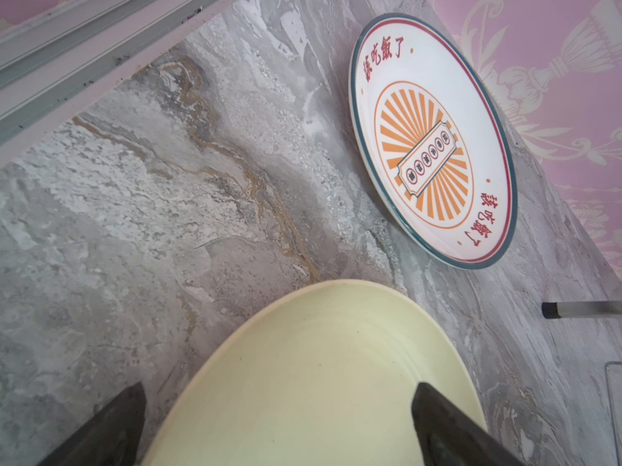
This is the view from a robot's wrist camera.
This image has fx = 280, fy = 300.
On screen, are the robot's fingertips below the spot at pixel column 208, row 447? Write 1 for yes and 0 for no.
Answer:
0
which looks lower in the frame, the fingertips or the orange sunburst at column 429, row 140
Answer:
the fingertips
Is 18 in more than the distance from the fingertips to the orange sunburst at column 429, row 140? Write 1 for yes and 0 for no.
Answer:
1
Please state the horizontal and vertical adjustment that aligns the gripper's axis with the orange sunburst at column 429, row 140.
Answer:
5.2 in to the right and 2.1 in up
